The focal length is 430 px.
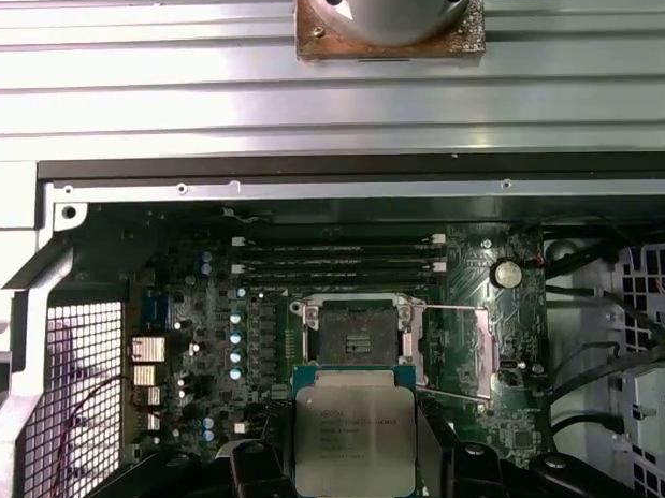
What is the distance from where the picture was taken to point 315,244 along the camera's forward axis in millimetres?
327

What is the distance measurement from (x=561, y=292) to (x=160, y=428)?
324 millimetres

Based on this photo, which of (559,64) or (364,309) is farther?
(559,64)

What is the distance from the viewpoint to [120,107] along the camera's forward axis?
356mm

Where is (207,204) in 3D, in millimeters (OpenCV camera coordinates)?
(-59, -21, 201)

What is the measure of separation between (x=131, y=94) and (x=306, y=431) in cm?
32.7

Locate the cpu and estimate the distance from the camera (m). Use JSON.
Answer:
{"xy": [355, 430], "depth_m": 0.149}

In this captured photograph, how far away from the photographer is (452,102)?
0.355m

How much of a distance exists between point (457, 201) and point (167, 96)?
27.8 cm

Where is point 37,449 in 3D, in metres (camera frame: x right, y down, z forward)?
(-0.144, 0.098, 0.204)

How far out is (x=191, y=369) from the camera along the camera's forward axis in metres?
0.322

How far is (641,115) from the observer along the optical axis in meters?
0.349

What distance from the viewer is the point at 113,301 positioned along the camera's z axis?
0.914 ft

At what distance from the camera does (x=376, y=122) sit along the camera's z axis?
1.163 ft

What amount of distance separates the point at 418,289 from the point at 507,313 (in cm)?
7.0

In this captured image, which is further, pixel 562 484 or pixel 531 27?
pixel 531 27

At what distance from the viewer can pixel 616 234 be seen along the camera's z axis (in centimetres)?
33.3

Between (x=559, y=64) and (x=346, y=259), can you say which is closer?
(x=346, y=259)
